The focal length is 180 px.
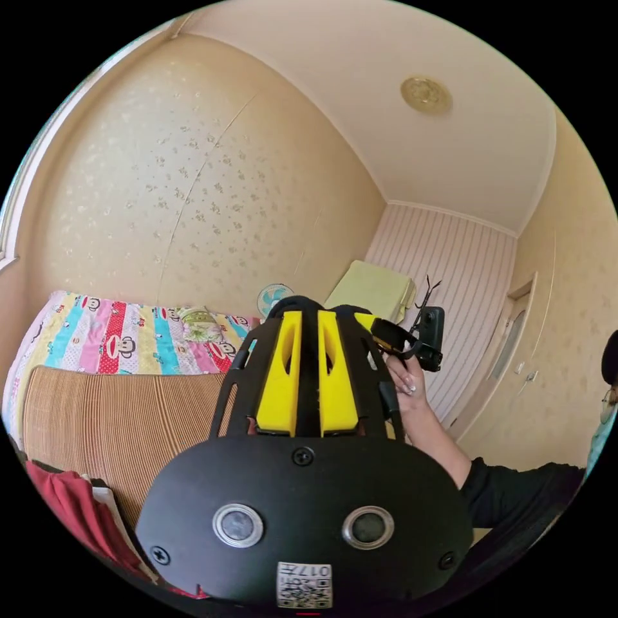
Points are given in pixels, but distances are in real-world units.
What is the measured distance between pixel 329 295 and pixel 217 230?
1.72 m

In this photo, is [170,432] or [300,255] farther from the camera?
[300,255]

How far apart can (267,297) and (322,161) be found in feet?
5.23

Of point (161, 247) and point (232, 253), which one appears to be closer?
point (161, 247)

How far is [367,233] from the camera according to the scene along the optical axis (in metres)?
2.64

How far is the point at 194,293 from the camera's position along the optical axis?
1.30m

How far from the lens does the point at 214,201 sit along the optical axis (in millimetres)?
1109

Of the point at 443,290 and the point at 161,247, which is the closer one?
the point at 161,247

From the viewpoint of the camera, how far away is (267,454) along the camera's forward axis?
4.7 centimetres

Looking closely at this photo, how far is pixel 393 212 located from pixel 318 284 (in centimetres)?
186.9

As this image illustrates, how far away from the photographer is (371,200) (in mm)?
2379

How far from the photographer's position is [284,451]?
4.8 centimetres

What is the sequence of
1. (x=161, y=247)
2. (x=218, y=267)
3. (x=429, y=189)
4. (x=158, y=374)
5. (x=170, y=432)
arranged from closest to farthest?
1. (x=170, y=432)
2. (x=158, y=374)
3. (x=161, y=247)
4. (x=218, y=267)
5. (x=429, y=189)

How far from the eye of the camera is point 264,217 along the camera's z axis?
4.825 feet

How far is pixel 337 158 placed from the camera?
1.65 meters

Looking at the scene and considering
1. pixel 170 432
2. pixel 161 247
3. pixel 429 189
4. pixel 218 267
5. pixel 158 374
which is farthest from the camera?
pixel 429 189

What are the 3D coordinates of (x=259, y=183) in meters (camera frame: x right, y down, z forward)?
(-0.451, -1.128, 1.274)

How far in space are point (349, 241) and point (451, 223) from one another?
1652mm

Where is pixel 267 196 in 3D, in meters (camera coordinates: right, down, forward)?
(-0.401, -1.060, 1.385)

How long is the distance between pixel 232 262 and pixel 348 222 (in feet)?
5.35

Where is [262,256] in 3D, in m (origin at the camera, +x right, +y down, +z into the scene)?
(-0.470, -0.558, 1.635)

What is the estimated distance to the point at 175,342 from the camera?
885 mm

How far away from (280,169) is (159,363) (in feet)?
5.75
